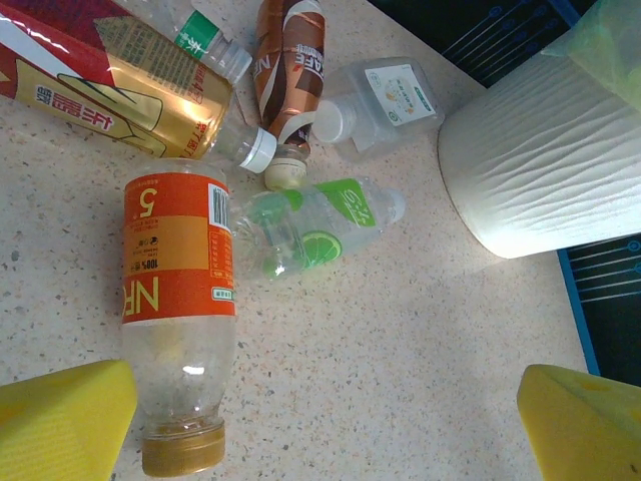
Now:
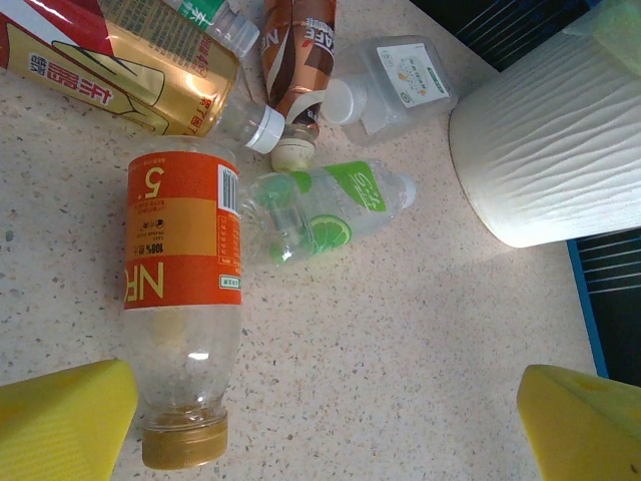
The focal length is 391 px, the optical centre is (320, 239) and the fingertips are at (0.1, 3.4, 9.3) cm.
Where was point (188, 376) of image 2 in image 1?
[185, 387]
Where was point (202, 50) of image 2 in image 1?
[198, 78]
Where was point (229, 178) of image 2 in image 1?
[220, 196]
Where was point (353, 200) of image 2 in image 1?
[343, 216]
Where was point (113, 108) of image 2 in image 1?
[113, 133]
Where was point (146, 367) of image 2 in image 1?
[145, 379]
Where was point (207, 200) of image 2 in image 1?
[199, 218]
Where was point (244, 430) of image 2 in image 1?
[241, 441]
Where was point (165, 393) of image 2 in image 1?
[164, 404]
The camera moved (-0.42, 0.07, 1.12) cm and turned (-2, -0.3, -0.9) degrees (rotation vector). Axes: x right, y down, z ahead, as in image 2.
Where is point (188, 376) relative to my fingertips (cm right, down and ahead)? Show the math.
Match in image 1: (185, 387)
Lens distortion: small
With the camera's turn undone = (185, 387) rotated by (2, 0.3, 0.9) degrees = (187, 369)
Shift in y = 369 − 376 = -7 px, too small to triangulate
Estimated depth ≈ 18.2 cm
Right of the camera = (x − centre x) × depth / focal length = (188 − 320) × 18.2 / 391 = -6.1 cm
Down from the camera = (y − centre y) × depth / focal length = (376 − 239) × 18.2 / 391 = 6.4 cm
Offset = (right, down, depth) − fingertips = (-6.1, 6.4, 18.2) − (0.1, 3.4, 9.3) = (-6.2, 3.0, 8.9) cm
If I closed now, would that point be between the fingertips? no
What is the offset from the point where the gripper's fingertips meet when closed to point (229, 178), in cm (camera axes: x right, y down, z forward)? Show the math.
Match in image 1: (220, 196)
Lens distortion: small
With the camera's turn undone = (220, 196) rotated by (2, 0.3, 0.9) degrees = (223, 181)
Shift in x = 223 − 229 = -6 px, too small to triangulate
Estimated depth ≈ 20.5 cm
Right of the camera = (x − centre x) × depth / focal length = (229 − 320) × 20.5 / 391 = -4.8 cm
Down from the camera = (y − centre y) × depth / focal length = (178 − 239) × 20.5 / 391 = -3.2 cm
Offset = (right, down, depth) − fingertips = (-4.8, -3.2, 20.5) − (0.1, 3.4, 9.3) = (-4.9, -6.6, 11.2) cm
If I closed now, would that point be between the fingertips? no
